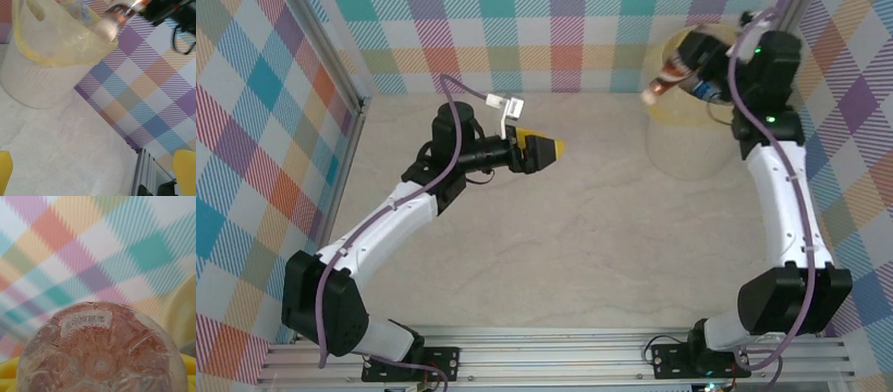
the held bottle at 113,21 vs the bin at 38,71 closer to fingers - the held bottle
